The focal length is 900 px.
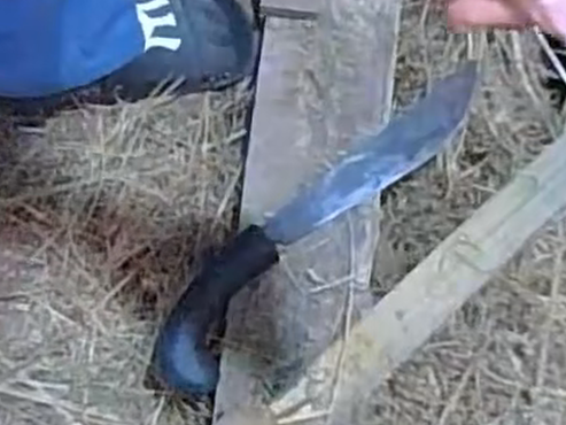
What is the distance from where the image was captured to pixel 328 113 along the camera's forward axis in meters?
0.774

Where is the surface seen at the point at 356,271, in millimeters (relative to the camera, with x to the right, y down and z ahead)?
(59, 48, 757)

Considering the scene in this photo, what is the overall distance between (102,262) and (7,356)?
0.123 metres

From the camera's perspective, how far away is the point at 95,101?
82.4cm

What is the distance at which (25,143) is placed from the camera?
0.815 metres

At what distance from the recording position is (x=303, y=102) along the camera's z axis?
2.532 ft

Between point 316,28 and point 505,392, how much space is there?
34.7 cm

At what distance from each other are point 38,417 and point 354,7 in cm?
45.9

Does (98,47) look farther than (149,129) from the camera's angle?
No

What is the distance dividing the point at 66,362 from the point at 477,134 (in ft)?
1.409

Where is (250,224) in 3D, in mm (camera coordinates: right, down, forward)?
(-28, 10, 766)

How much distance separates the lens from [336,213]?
30.16 inches

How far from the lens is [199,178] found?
32.45 inches

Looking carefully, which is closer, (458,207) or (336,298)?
(336,298)

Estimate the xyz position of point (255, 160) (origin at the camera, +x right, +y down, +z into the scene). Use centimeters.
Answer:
(-2.4, -4.5, 76.4)

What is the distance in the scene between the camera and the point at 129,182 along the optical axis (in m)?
0.824

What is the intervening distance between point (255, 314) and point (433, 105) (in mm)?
238

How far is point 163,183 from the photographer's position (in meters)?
0.825

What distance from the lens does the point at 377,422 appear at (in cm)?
80.0

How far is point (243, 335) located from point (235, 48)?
25.6 cm
